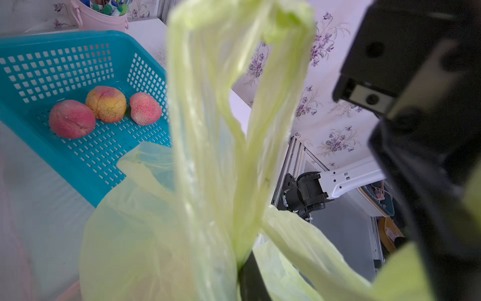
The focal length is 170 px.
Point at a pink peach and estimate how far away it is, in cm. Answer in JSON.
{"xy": [71, 118], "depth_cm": 28.9}
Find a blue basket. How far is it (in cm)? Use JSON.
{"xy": [54, 67], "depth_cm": 30.9}
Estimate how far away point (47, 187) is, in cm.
27.8
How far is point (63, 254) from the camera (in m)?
0.25
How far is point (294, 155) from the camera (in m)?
0.71
